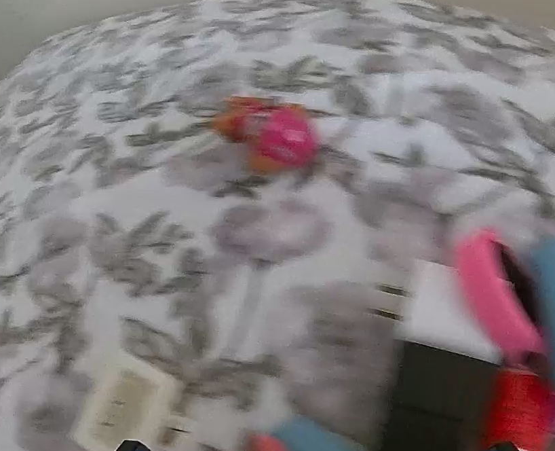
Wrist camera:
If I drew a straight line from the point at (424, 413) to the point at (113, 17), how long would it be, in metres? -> 0.678 m
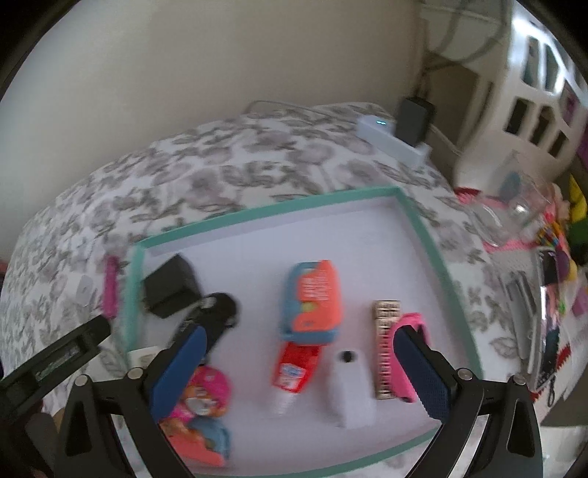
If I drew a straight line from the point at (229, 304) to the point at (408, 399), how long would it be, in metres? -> 0.157 m
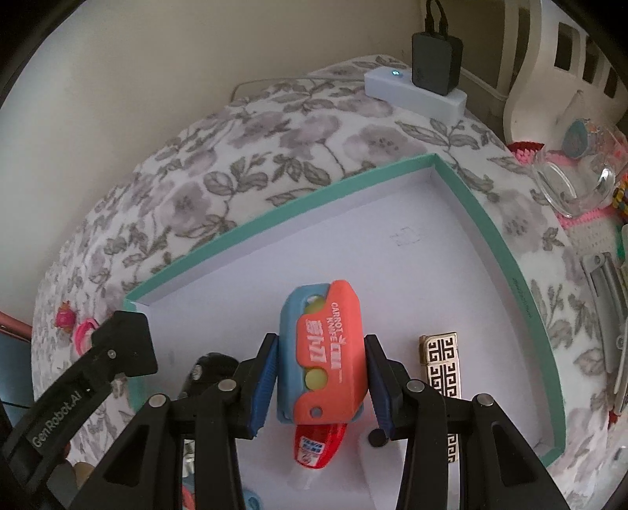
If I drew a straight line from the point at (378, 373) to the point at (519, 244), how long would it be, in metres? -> 0.154 m
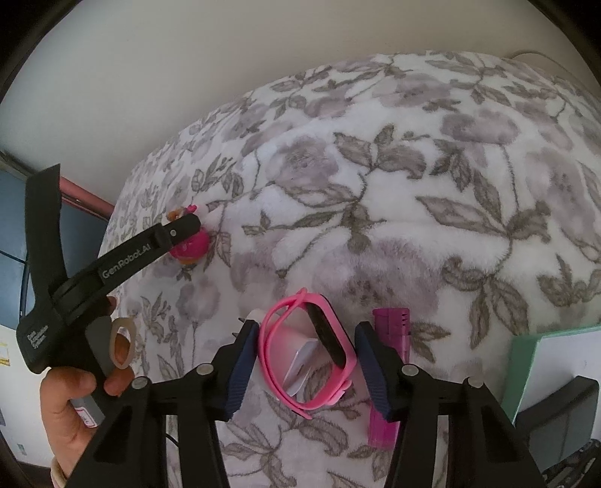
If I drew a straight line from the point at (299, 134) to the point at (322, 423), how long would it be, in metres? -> 0.234 m
